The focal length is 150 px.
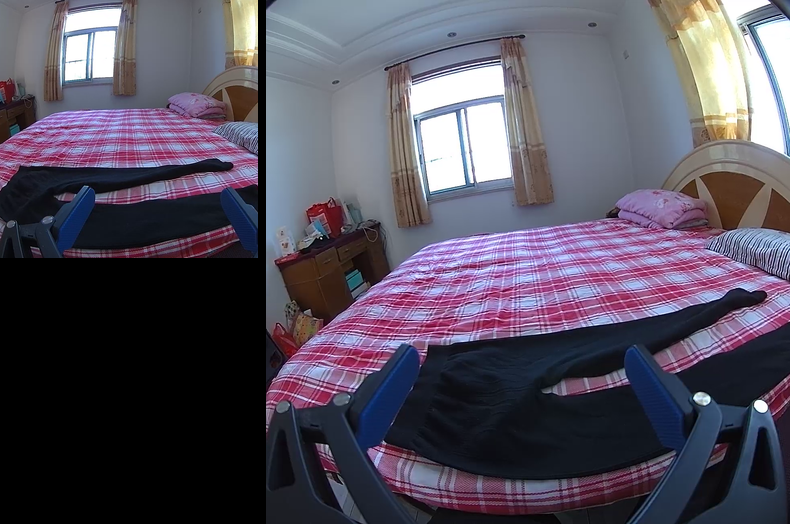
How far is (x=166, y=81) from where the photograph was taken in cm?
244.1

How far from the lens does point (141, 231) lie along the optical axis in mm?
267

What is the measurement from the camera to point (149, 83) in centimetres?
246.3

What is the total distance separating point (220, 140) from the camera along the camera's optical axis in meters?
0.780

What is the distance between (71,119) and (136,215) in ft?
4.042

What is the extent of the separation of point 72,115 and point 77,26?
1.933 metres

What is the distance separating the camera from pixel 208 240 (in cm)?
21.0

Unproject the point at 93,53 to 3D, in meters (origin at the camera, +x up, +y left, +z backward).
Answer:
(1.322, 0.664, -2.416)

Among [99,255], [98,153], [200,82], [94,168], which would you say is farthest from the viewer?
[200,82]

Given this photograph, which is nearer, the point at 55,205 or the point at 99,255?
the point at 99,255

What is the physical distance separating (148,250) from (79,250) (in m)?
0.157

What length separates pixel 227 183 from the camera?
364mm

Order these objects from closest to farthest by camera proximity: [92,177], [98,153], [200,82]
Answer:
[92,177] < [98,153] < [200,82]

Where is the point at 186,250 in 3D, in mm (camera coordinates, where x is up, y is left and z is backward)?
(-237, -101, -211)

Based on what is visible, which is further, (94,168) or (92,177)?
(94,168)

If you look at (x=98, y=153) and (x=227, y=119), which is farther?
(x=227, y=119)

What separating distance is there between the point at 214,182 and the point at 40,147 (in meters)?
0.860

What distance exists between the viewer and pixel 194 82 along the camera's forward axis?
2.205 m

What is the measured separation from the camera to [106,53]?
2.415 m

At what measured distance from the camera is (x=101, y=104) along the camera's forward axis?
2573mm

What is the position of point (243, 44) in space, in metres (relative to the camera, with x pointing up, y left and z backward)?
(0.837, -1.007, -0.968)

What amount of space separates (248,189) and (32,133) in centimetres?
123.1

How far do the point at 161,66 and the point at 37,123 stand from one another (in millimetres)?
2037
